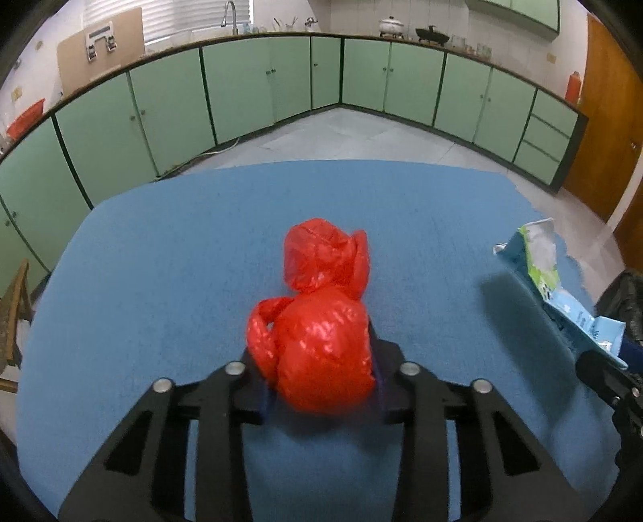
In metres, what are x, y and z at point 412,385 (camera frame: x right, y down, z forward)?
(0.029, 0.040, 0.069)

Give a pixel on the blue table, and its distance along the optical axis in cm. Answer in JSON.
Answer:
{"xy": [161, 281], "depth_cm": 14.6}

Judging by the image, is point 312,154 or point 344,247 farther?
point 312,154

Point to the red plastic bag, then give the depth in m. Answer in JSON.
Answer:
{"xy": [322, 325], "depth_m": 0.084}

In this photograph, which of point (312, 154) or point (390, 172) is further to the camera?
point (312, 154)

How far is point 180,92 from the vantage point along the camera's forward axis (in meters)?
0.95

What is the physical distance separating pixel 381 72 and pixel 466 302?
7.455 ft

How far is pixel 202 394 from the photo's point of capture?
6.5 centimetres

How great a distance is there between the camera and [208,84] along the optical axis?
104.7 cm

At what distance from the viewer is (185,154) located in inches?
47.97

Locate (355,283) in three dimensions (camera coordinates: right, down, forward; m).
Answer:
(0.014, 0.009, 0.107)

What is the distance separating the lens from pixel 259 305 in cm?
10.0

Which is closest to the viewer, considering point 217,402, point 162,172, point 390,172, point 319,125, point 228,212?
point 217,402

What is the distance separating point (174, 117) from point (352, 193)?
1.41 m

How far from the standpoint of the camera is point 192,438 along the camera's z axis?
0.277 feet

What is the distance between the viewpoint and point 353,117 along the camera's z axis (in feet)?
6.13

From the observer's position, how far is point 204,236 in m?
0.17

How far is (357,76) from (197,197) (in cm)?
231.7

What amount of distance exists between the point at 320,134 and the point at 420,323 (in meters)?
1.73
